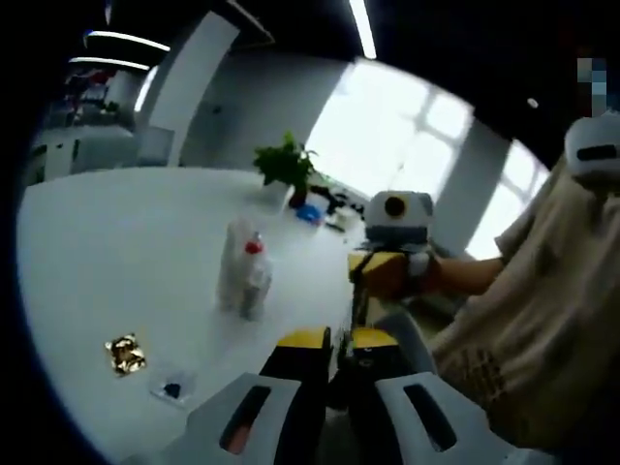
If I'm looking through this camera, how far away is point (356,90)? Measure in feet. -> It's 6.7 feet away.
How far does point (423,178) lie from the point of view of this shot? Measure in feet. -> Close to 7.1 feet.
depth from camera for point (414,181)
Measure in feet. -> The camera is 7.3 feet from point (414,181).
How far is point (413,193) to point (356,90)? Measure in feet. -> Approximately 8.4 feet.
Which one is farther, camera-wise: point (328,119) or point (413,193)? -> point (328,119)
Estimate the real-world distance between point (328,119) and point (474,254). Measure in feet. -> The distance is about 8.1 feet.
